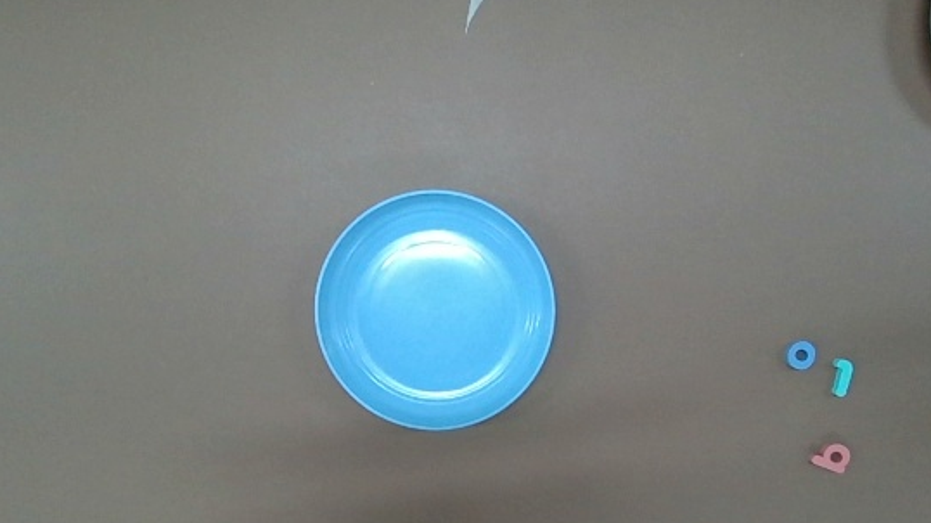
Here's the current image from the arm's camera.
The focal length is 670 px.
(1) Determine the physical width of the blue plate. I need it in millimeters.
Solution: 197
